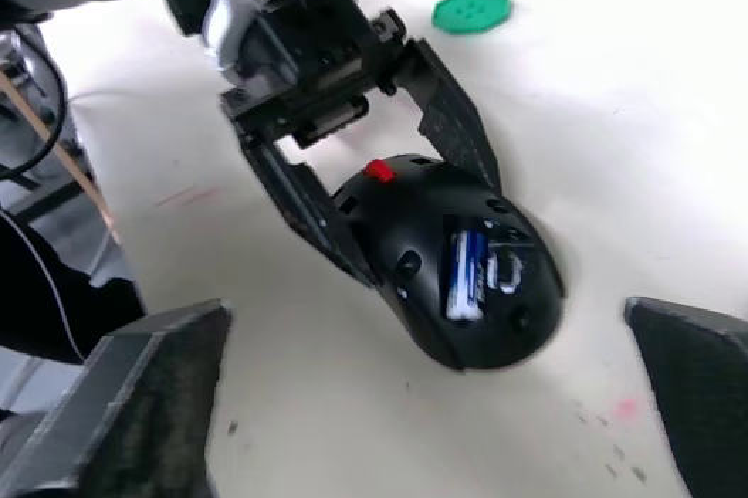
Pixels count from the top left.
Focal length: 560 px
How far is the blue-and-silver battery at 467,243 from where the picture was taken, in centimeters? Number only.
19.1
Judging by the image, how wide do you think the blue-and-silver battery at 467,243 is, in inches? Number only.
0.4
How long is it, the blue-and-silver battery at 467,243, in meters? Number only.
0.031
